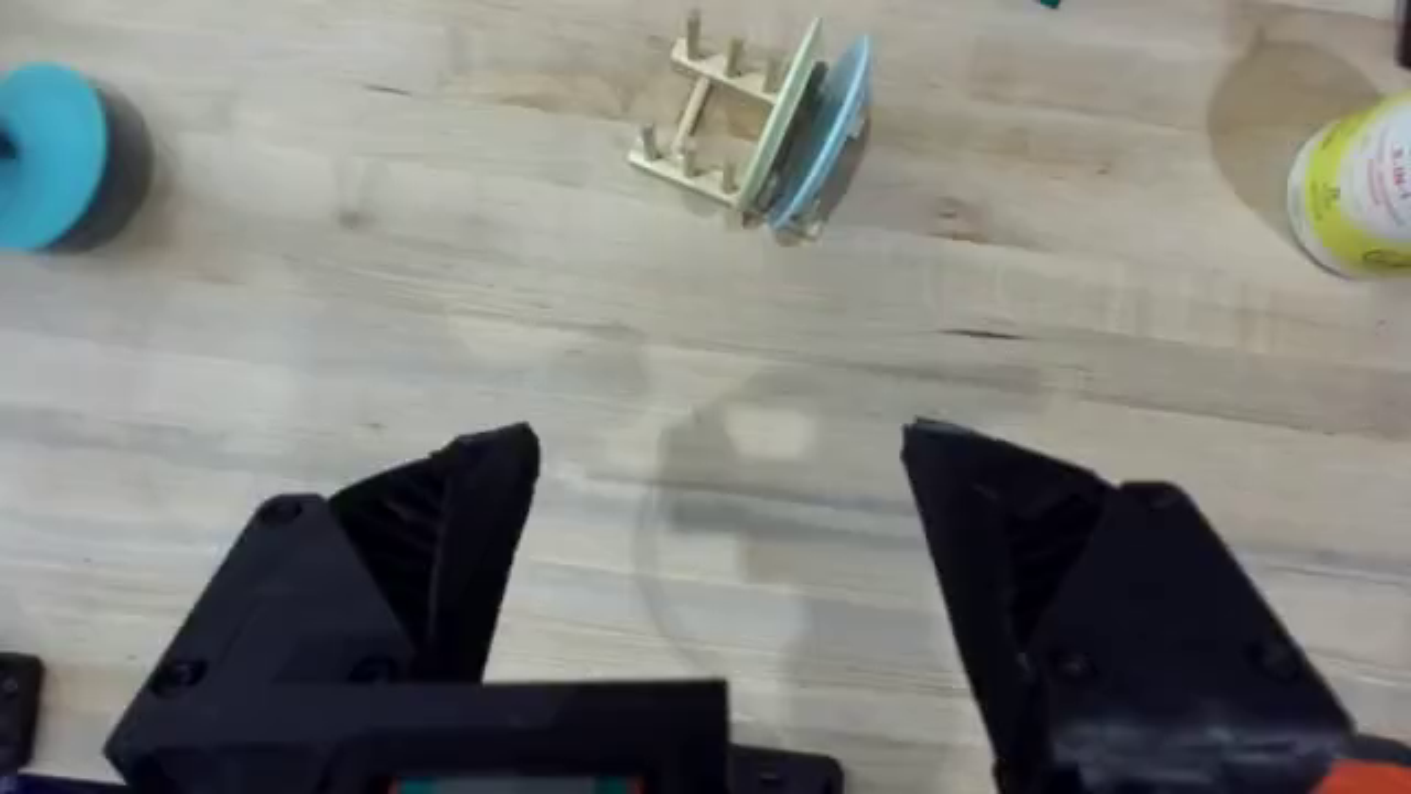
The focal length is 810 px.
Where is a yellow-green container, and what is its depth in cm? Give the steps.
Position in the image: (1356, 188)
Endpoints: (1349, 115), (1349, 274)
Span in pixels = 274 - 115 = 159 px
True span ≈ 9.7 cm
Distance = focal length · true span / span in pixels = 810 · 9.7 / 159 = 49.4 cm
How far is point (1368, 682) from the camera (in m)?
0.518
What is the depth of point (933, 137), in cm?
51.7
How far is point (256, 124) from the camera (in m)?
0.506
